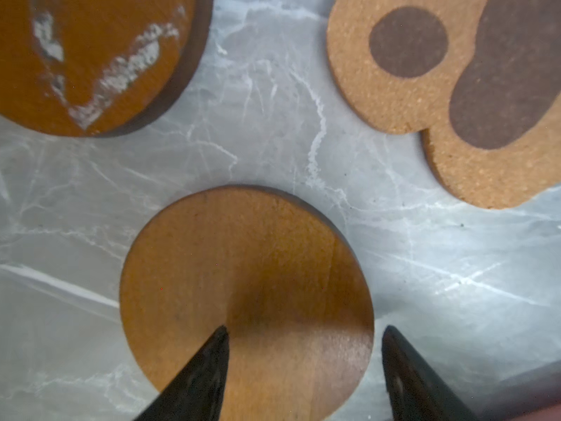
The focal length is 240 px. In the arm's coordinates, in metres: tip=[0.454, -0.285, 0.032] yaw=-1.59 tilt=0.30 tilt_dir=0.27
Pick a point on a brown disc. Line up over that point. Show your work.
Brown disc: at (269, 291)
Spot straight below the gripper: (305, 336)
Gap right in the picture: about -0.014 m
Gap up in the picture: about 0.019 m
Picture right, in the arm's axes = (cos(yaw), sin(yaw)) = (cos(-1.59), sin(-1.59)) = (-0.019, -1.000)
Picture up, in the arm's axes = (-sin(yaw), cos(yaw)) = (1.000, -0.019)
Move = gap right * picture right + gap up * picture up = -0.014 * (-0.019, -1.000) + 0.019 * (1.000, -0.019) = (0.019, 0.014) m
Target = tip + move = (0.454, -0.285) + (0.019, 0.014) = (0.473, -0.271) m
Distance to move = sqrt(0.019^2 + 0.014^2) = 0.024 m
Lined up already (within 0.02 m)? 0.024 >= 0.02, so no
